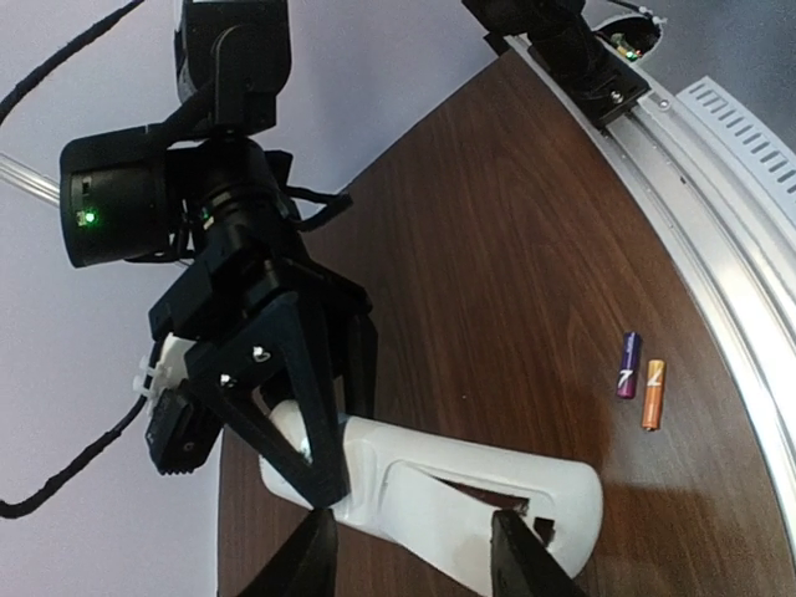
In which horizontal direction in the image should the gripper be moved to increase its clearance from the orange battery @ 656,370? Left.
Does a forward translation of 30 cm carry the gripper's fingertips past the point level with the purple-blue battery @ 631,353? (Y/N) Y.
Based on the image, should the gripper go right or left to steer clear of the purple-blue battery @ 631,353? Left.
